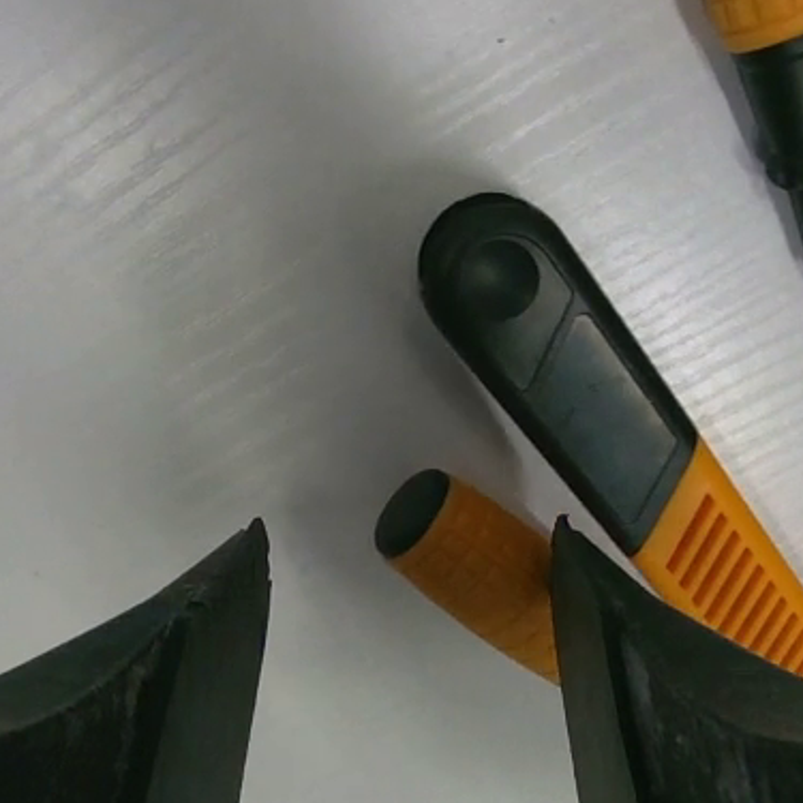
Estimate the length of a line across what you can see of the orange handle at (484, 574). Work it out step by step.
True span: about 2.3 cm
Endpoints: (453, 620), (523, 520)
Apparent span = sqrt((523 - 453)^2 + (620 - 520)^2) = 122 px
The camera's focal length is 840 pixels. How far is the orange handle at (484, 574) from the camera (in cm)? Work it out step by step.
Depth = focal length * true span / apparent span = 840 * 2.3 / 122 = 15.8 cm
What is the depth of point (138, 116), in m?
0.135
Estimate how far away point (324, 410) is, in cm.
15.6
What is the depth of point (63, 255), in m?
0.143
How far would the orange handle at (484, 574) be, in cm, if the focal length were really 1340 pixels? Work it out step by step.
Depth = focal length * true span / apparent span = 1340 * 2.3 / 122 = 25.3 cm
